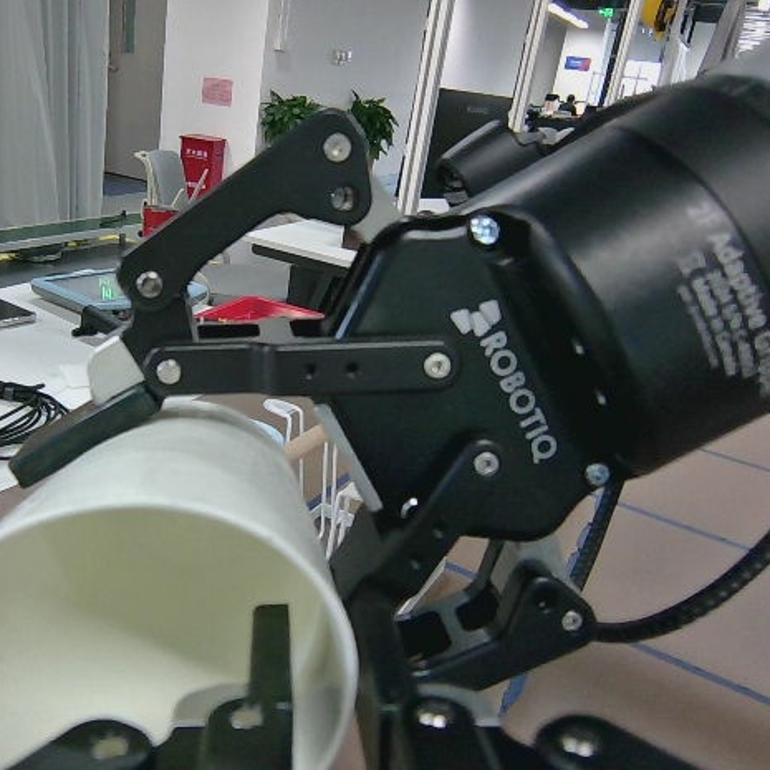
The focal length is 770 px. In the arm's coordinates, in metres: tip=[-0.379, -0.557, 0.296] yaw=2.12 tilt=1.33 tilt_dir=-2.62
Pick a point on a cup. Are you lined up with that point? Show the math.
Cup: at (103, 603)
Spot straight below the gripper: (335, 651)
Error right in the image: about -0.054 m
Error up in the image: about 0.025 m
Image right, in the arm's axes = (cos(yaw), sin(yaw)) = (cos(2.12), sin(2.12)) = (-0.522, 0.853)
Image up, in the arm's axes = (-sin(yaw), cos(yaw)) = (-0.853, -0.522)
Move = error right * image right + error up * image up = -0.054 * (-0.522, 0.853) + 0.025 * (-0.853, -0.522) = (0.007, -0.059) m
Goal = tip + move = (-0.379, -0.557) + (0.007, -0.059) = (-0.372, -0.616) m
Length of the move = sqrt(0.007^2 + (-0.059)^2) = 0.059 m
Lined up (within 0.02 m)? 0.059 >= 0.02, so no
